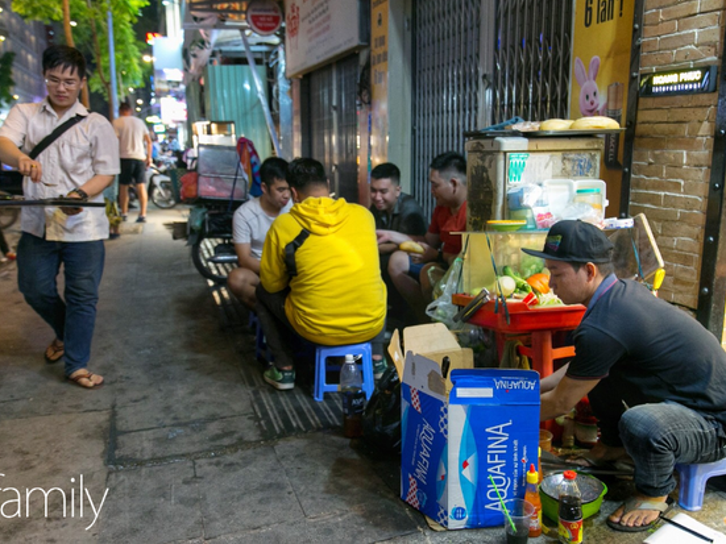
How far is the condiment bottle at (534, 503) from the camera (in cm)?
255.0
